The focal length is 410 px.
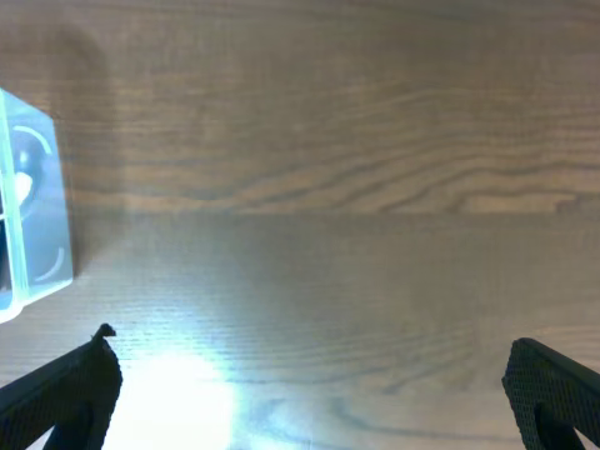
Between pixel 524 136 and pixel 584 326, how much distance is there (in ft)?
0.67

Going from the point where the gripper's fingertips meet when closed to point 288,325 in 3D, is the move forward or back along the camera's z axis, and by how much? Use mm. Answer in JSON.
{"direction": "forward", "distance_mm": 299}

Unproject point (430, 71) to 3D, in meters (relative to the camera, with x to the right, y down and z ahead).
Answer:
(0.129, -0.151, 0.396)

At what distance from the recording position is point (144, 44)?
38.7 cm

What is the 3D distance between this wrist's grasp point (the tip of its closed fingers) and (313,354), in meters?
0.31

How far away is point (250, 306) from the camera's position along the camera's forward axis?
1.289 feet

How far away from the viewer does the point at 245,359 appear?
0.39 meters

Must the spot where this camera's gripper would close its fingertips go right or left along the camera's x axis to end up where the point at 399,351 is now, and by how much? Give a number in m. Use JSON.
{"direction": "right", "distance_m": 0.096}

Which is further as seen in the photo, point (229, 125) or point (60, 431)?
point (229, 125)

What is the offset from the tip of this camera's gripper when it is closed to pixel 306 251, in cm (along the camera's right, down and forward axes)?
(0.5, -0.8, 29.9)

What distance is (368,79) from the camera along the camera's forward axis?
1.293ft

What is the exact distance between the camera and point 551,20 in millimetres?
399

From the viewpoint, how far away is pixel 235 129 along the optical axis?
1.282ft

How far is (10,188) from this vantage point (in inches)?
11.39

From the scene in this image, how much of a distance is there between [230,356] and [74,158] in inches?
9.48

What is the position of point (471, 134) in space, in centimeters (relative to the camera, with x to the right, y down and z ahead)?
(17.1, -9.0, 39.8)

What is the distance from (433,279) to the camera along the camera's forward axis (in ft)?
1.31

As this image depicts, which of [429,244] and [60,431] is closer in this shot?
[60,431]

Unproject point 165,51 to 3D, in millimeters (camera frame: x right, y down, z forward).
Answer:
(-128, -166, 388)

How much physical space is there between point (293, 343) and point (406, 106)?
256mm

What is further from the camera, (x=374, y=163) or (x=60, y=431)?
(x=374, y=163)

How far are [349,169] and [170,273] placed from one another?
0.20 m

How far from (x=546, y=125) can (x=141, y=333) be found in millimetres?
449

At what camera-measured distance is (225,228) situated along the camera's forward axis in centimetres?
39.1

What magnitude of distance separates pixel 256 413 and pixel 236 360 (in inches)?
2.17
